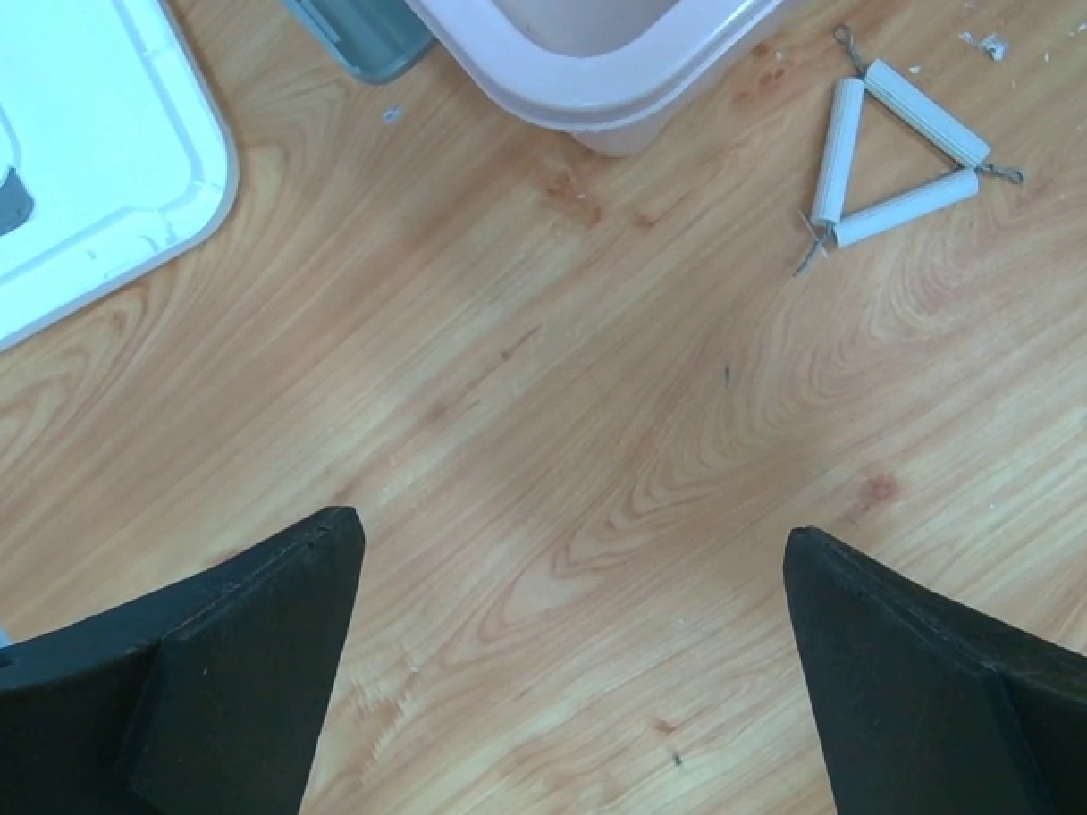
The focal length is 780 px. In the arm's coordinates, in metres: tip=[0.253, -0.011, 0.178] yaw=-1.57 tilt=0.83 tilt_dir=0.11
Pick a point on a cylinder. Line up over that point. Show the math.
Cylinder: at (919, 111)
Where the gripper would land: (626, 461)
Gap right in the picture ≈ 0.107 m
Gap up in the picture ≈ 0.134 m
Picture right, in the arm's axes = (cos(yaw), sin(yaw)) = (cos(-1.57), sin(-1.57)) = (0.001, -1.000)
Picture up, in the arm's axes = (-sin(yaw), cos(yaw)) = (1.000, 0.001)
Move = gap right × picture right + gap up × picture up = 0.107 × (0.001, -1.000) + 0.134 × (1.000, 0.001) = (0.134, -0.107) m
Target = tip + move = (0.253, -0.011) + (0.134, -0.107) = (0.387, -0.118) m
Length of the move = √(0.134² + (-0.107)²) = 0.171 m
Lined up already (within 0.02 m)? 0.171 ≥ 0.02, so no
